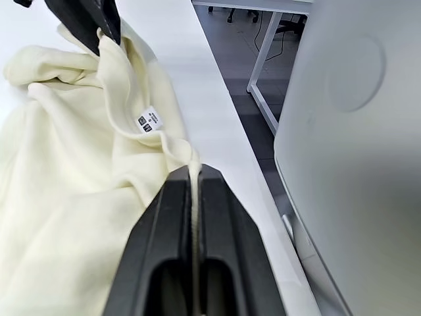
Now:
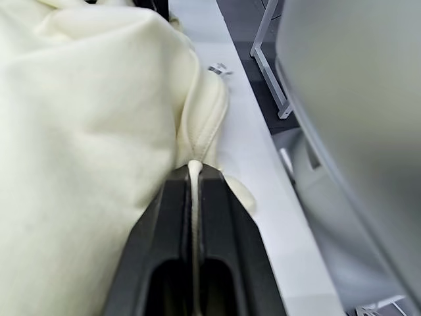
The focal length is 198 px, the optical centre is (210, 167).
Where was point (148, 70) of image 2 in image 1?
hidden
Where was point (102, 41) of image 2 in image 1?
[136, 167]
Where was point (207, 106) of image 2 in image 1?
hidden
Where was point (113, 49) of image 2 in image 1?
[144, 172]
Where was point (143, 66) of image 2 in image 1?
hidden
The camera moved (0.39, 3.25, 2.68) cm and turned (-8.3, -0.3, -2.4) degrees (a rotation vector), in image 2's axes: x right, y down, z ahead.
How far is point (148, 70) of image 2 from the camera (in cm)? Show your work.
Match in image 1: hidden, so can't triangulate
Depth ≈ 8.2 cm
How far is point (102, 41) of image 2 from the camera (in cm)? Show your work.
Match in image 1: (136, 167)
Lens distortion: small
With the camera's turn undone = (136, 167) rotated by (8.3, 0.3, 2.4) degrees = (137, 135)
Parallax in y = 135 - 41 = 94 px
Pixels from centre = 135 - 167 = -32 px
Depth = (focal length × move down - pixels from centre × move ahead) / parallax = (198 × 3.25 - (-32) × 2.68) / 94 = (643.5 - (-85.76)) / 94 = 729.26 / 94 = 7.8 cm
